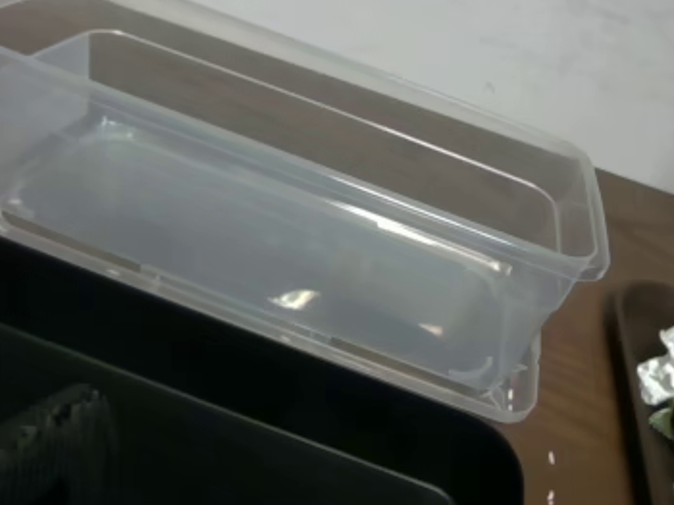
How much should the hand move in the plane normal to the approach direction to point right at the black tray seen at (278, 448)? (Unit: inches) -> The sideways and vertical offset from the gripper's axis to the black tray seen at (278, 448) is 1.9 in left and 5.7 in down.
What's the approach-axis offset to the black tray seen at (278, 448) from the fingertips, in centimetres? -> The black tray seen at (278, 448) is 12.3 cm ahead.
